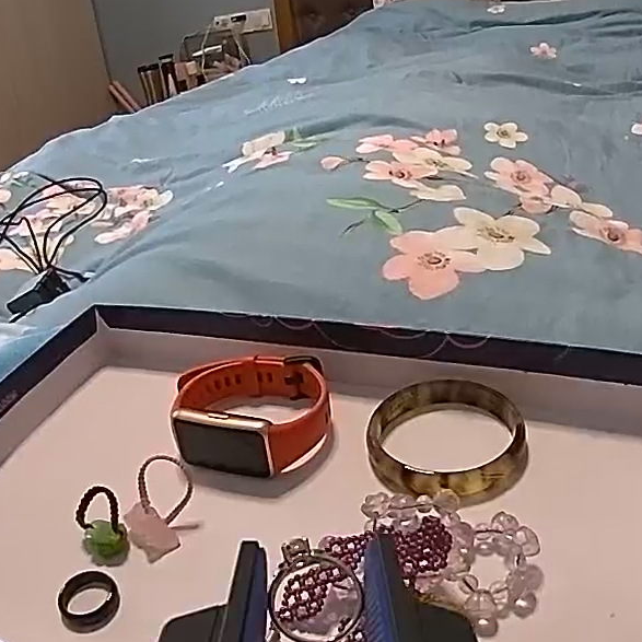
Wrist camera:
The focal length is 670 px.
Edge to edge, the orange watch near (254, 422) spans 6.4 centimeters.
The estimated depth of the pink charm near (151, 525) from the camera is 23.8 centimeters.
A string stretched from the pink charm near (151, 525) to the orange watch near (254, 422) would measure 5.4 centimeters.
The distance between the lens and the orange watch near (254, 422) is 24.9 centimeters.
